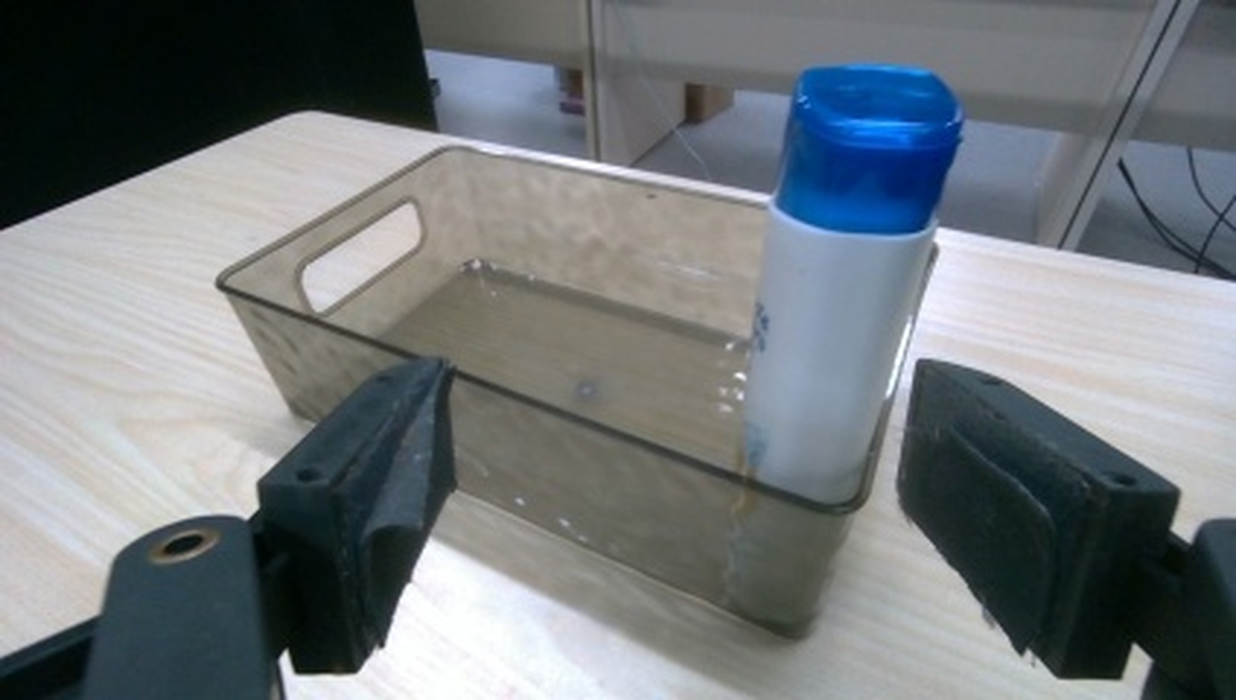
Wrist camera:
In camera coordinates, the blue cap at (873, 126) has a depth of 11.7 cm.
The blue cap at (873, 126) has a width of 3.2 cm.
